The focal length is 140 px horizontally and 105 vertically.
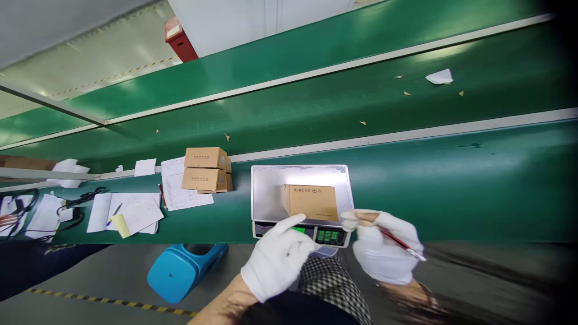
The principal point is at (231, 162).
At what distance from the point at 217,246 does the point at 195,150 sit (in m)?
1.05

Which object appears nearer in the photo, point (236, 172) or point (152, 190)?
point (236, 172)

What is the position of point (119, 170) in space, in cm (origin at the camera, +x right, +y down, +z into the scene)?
(-59.1, 5.8, 75.1)

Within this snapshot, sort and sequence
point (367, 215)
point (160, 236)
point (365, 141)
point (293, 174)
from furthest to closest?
point (160, 236) → point (365, 141) → point (293, 174) → point (367, 215)

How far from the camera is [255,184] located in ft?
1.41

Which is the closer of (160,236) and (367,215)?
(367,215)

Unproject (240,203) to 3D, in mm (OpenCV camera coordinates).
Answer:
(39, 227, 591)

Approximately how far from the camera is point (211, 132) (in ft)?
2.18

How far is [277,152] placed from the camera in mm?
560

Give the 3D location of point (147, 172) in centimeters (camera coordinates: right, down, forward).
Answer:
(-40.6, 6.6, 69.2)

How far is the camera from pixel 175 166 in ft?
2.20

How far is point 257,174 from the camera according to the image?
434 millimetres

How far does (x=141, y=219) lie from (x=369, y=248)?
2.471 ft

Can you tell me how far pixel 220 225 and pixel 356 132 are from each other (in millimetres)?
736

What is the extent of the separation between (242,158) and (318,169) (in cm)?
26.4

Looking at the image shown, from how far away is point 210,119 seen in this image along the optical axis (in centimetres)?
68.1

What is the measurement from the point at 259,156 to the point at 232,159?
111 millimetres

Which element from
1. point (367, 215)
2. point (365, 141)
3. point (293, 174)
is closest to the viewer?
point (367, 215)

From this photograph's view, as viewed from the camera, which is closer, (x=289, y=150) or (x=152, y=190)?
(x=289, y=150)

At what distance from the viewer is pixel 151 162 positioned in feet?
2.30

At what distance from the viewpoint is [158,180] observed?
67.5 centimetres

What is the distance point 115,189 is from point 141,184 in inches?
6.53

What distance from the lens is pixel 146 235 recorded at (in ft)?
2.10
